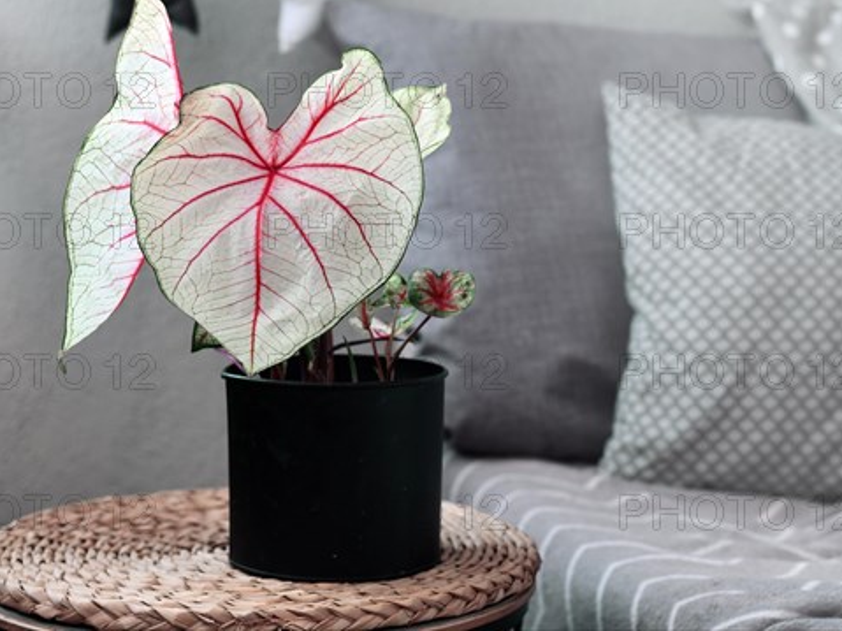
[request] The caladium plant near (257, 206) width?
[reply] about 25.5 cm
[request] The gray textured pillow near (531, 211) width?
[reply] about 40.3 cm
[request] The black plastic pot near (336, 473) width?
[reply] about 15.3 cm
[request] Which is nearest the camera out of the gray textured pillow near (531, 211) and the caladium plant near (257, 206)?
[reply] the caladium plant
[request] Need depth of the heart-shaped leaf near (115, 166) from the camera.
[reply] about 132.1 cm
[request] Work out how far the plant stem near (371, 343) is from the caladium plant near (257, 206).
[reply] about 20.0 cm
